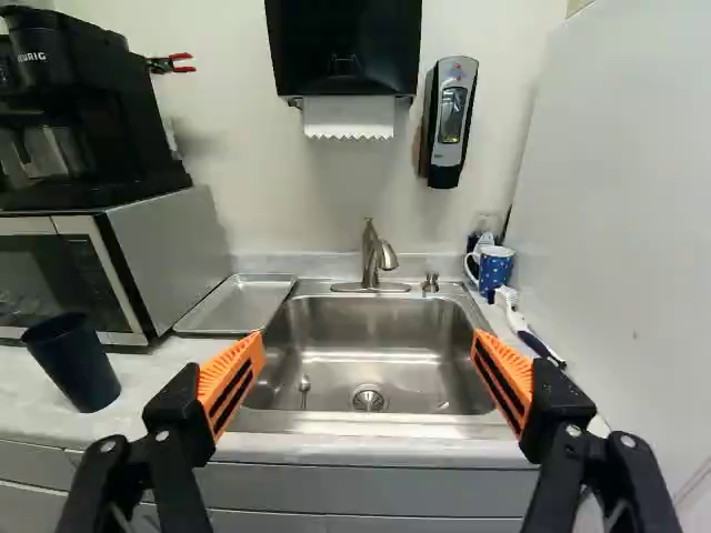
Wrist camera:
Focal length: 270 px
Operator: depth of the pale counter @ (150,383)
Give it in cm. Just the number.
Robot: 52.7
Operator: Which object, the silver-sided microwave @ (167,250) or the surface at (258,445), has more distance to the camera?
Robot: silver-sided microwave @ (167,250)
Operator: Is it the stainless-steel sink @ (367,424) or the shallow metal tray @ (237,303) that's farther from the camera?
Robot: shallow metal tray
Operator: What distance is the brushed-metal faucet @ (378,261) from the camera at? Give it in cm. Just the number.
Robot: 62.2
Operator: What's the camera's distance to the surface at (466,361)? Give it in cm. Just the number.
Robot: 74.2
Operator: Find the depth of the surface at (646,281). Give it in cm. Just the number.
Robot: 37.9
